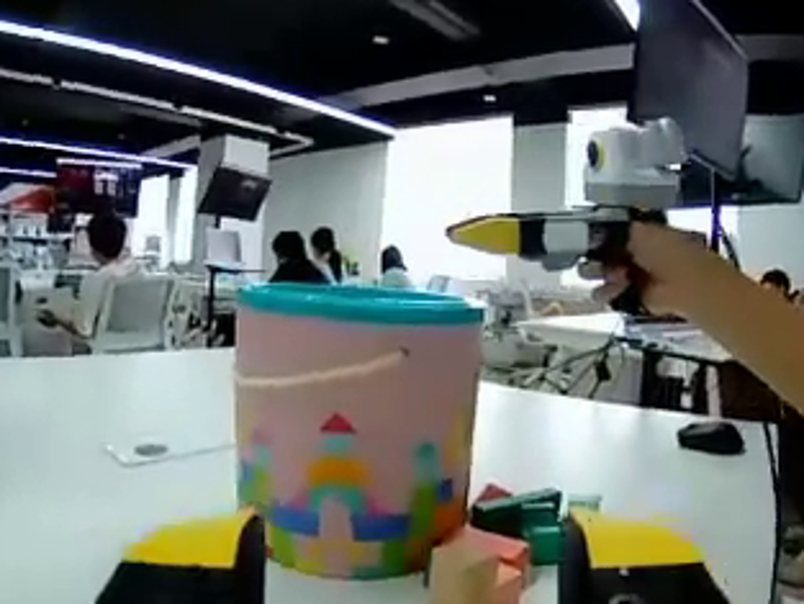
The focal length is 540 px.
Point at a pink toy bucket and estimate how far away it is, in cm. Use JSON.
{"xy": [358, 443], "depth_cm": 34.5}
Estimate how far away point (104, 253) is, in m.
2.363
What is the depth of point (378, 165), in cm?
610.4
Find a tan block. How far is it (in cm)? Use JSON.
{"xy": [471, 587], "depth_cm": 27.6}
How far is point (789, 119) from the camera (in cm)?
143.5
